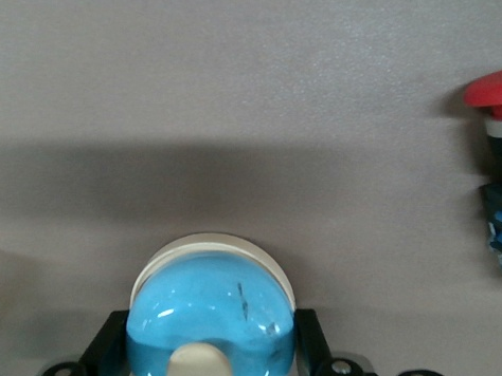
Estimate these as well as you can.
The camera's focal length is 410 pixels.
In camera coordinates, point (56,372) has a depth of 0.111 m.
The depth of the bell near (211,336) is 0.123 m.
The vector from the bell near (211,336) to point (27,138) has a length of 0.102 m.
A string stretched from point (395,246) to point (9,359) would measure 0.165 m.
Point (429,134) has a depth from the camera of 0.151 m.
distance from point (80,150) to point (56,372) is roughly 0.079 m
